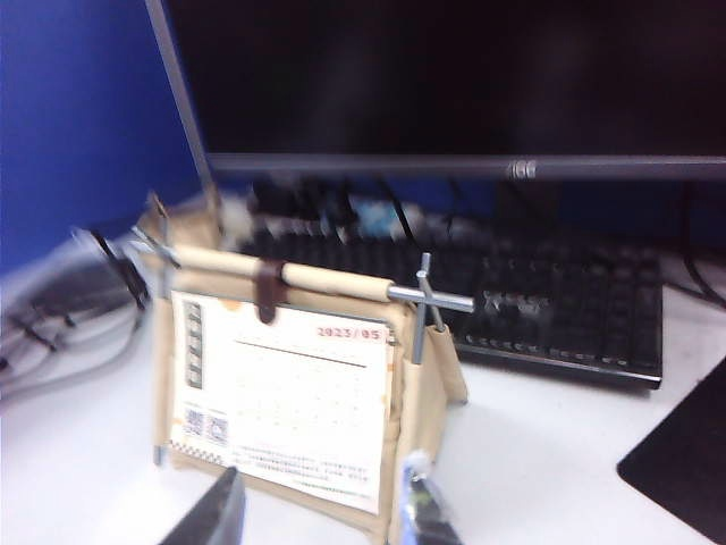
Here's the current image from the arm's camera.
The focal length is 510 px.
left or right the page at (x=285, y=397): Left
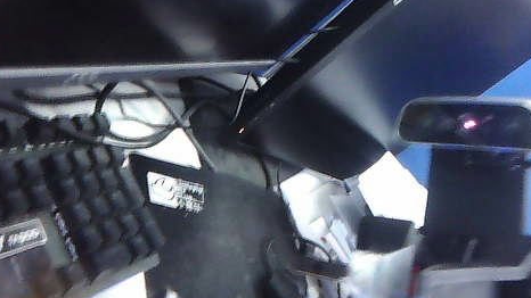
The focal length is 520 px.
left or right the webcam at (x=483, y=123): Right
